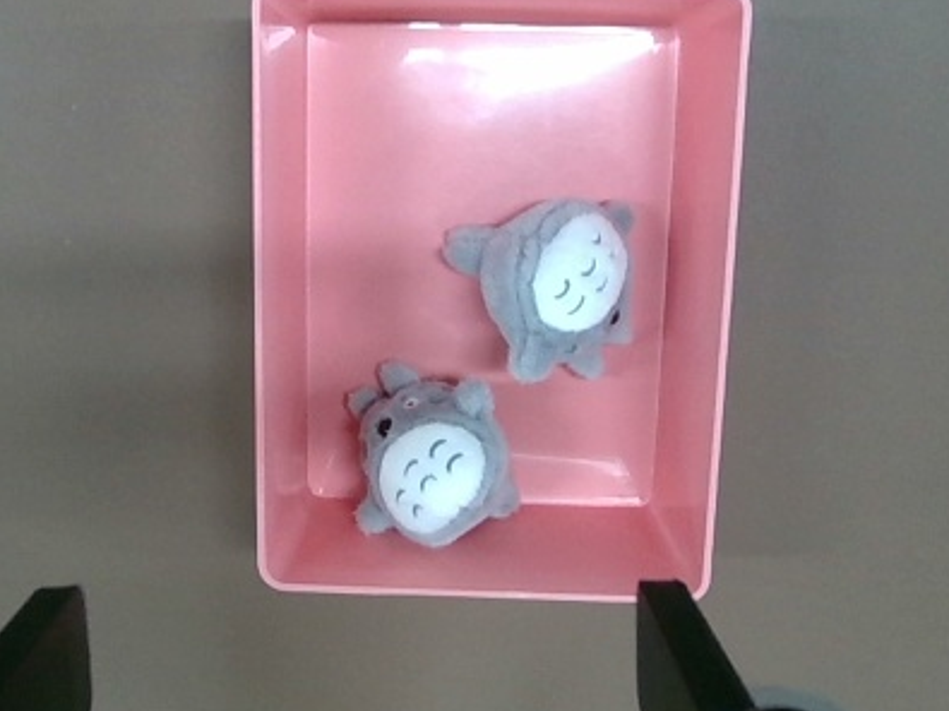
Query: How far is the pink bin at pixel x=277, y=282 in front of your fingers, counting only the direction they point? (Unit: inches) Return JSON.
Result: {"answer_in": 14}
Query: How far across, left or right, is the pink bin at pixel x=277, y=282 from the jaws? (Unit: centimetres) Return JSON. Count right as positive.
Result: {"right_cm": -7}
